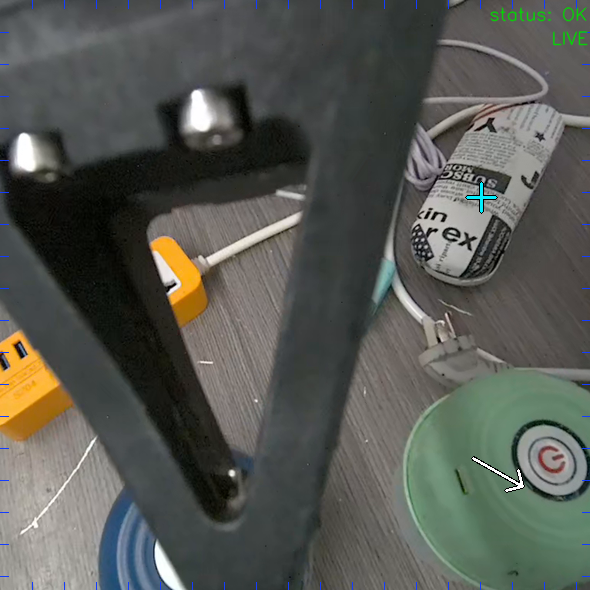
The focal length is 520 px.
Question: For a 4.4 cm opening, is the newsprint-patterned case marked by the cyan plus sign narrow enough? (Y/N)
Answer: N

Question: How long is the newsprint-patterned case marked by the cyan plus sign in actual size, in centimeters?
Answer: 13.7 cm

